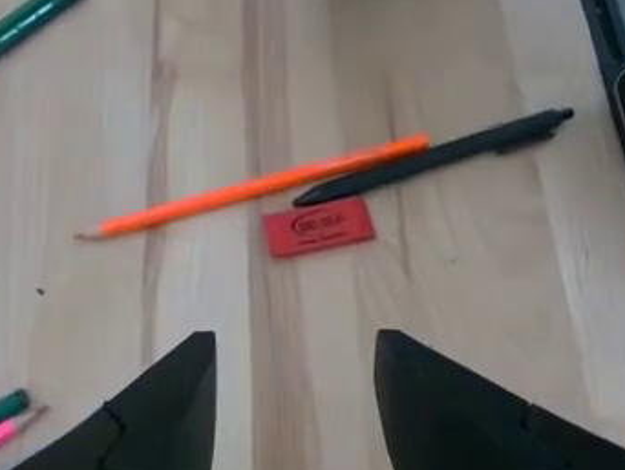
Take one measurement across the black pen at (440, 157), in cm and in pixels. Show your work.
True size ≈ 14.7 cm
Endpoints: (292, 203), (573, 116)
Size in pixels = √((573 - 292)² + (203 - 116)²) = 294 px
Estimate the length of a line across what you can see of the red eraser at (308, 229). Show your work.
True size ≈ 4.9 cm
Endpoints: (265, 238), (370, 217)
Size in pixels = √((370 - 265)² + (238 - 217)²) = 107 px
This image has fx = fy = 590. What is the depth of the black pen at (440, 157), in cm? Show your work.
Depth = focal length · true size / size in pixels = 590 · 14.7 / 294 = 29.5 cm
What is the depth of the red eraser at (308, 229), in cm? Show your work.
Depth = focal length · true size / size in pixels = 590 · 4.9 / 107 = 27.0 cm
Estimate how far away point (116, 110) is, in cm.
29.8
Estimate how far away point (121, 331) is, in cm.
25.7
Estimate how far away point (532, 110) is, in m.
0.295
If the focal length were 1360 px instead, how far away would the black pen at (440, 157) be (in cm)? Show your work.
Depth = focal length · true size / size in pixels = 1360 · 14.7 / 294 = 68.0 cm
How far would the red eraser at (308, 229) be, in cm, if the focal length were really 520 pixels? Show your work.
Depth = focal length · true size / size in pixels = 520 · 4.9 / 107 = 23.8 cm
